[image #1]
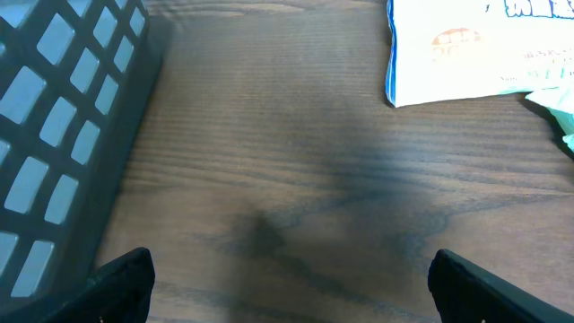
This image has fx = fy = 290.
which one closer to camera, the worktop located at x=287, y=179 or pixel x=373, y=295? Pixel x=373, y=295 is in front.
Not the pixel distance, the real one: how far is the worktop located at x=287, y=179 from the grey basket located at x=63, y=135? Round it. I'd say 13 centimeters.
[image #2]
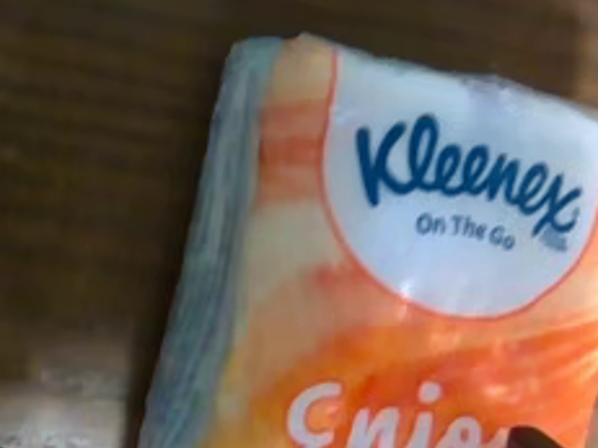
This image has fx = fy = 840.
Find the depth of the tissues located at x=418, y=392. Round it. Close to 9 centimeters.
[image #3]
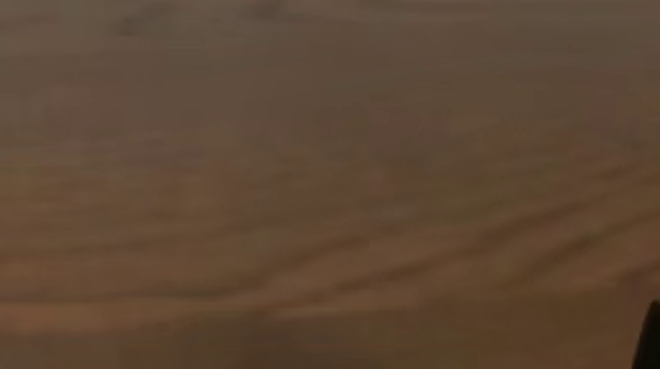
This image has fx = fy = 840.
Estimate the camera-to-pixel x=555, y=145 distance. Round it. Maybe 44 centimeters.
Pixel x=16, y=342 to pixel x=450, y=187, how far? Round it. Roughly 21 centimeters in a straight line.
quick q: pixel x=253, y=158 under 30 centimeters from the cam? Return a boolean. False
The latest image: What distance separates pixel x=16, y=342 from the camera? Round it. It's about 31 centimeters away.
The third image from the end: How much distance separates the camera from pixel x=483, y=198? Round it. 18 centimeters, roughly.
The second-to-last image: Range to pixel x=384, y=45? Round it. It's about 12 centimeters away.
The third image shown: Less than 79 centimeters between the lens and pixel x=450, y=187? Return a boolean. True
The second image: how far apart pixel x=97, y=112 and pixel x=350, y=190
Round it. I'd say 4 centimeters.
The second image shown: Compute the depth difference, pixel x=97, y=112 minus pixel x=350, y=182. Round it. About 2 centimeters further away.
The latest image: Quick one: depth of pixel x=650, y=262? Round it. The camera is 37 centimeters from pixel x=650, y=262.
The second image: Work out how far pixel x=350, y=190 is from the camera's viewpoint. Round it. Roughly 9 centimeters.
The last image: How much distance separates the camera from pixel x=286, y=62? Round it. Close to 49 centimeters.
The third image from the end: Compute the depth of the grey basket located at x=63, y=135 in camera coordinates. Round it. I'd say 15 centimeters.
